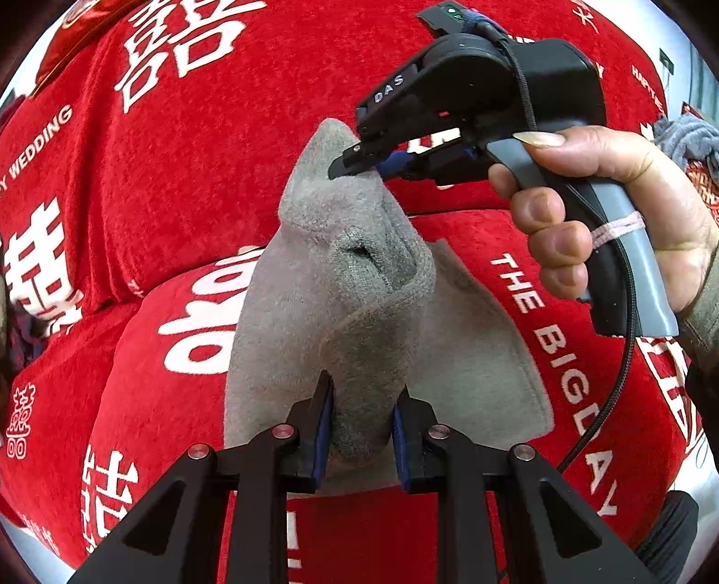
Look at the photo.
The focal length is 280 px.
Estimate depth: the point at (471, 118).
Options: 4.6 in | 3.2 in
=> 4.6 in
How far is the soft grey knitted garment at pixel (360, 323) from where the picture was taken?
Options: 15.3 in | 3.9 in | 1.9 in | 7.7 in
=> 3.9 in
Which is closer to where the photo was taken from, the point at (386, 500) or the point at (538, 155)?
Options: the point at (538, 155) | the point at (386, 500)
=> the point at (538, 155)
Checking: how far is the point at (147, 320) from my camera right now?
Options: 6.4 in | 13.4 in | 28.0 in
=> 13.4 in
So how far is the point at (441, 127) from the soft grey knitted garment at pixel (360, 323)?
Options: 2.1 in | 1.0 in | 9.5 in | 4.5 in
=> 4.5 in
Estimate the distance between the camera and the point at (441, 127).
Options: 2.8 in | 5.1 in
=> 5.1 in
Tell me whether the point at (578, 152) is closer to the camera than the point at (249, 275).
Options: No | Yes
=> Yes
